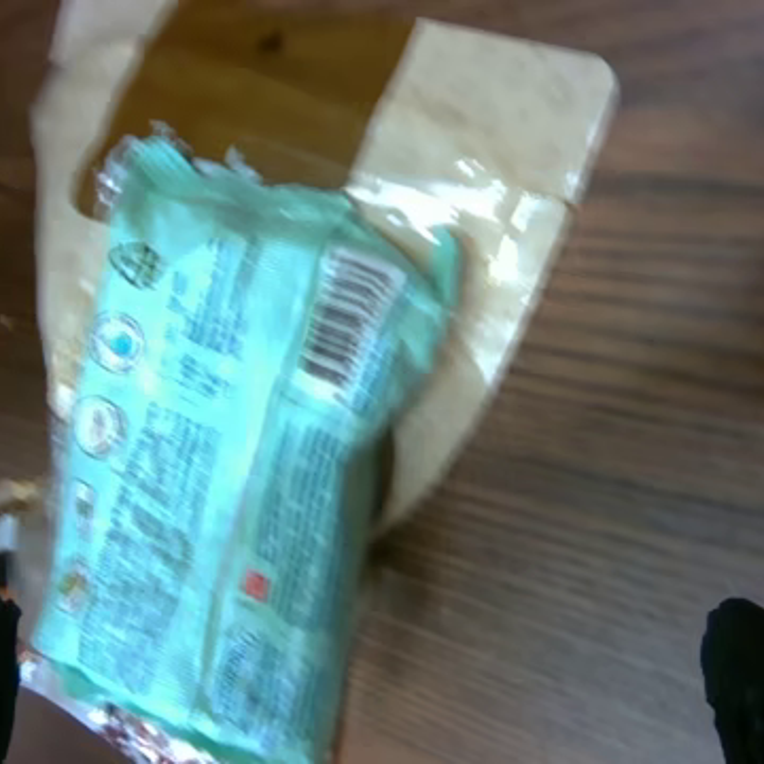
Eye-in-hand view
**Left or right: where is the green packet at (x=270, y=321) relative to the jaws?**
left

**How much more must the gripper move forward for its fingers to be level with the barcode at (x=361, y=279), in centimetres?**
5.7

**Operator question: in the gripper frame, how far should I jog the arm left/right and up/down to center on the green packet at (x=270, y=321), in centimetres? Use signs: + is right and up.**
-2.1, 2.4

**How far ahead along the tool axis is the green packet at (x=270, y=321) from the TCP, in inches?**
2.3

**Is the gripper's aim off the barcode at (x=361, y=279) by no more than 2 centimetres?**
No

